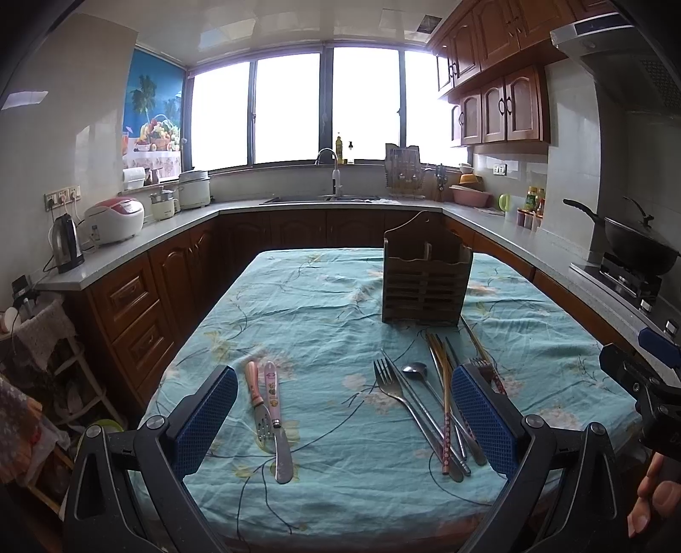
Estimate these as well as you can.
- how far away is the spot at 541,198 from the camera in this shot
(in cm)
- Relative to the camera, the spot at 541,198 sits at a depth of 116.5cm.
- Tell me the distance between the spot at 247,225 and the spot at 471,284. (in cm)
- The direct distance between the spot at 247,225 and the spot at 471,284 works out to 134.5cm.
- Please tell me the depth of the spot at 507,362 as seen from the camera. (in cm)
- The spot at 507,362 is at a depth of 33.3cm.
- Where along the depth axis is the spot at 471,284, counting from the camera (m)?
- From where the picture was taken, the spot at 471,284 is about 0.601m away.
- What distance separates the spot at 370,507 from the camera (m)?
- Looking through the camera, the spot at 370,507 is about 0.168m away.
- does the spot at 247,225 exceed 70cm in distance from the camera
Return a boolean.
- True
